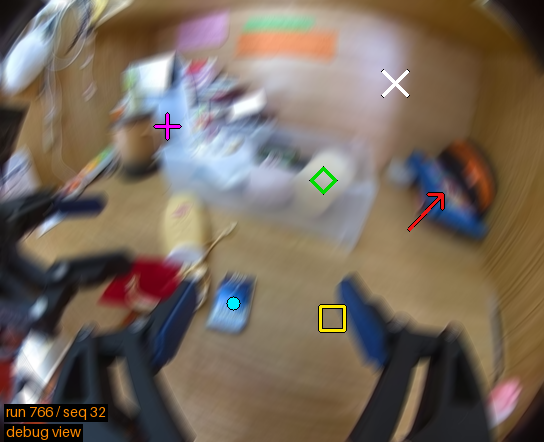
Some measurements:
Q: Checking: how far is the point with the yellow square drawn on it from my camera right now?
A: 157 mm.
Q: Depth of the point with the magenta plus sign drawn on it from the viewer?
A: 370 mm.
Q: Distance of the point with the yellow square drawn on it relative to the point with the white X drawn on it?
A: 419 mm.
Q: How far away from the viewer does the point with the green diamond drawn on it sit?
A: 178 mm.
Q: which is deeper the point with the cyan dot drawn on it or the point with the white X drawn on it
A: The point with the white X drawn on it.
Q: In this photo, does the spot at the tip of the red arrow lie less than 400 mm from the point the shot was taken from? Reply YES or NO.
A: YES.
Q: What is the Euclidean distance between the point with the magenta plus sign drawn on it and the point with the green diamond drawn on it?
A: 365 mm.
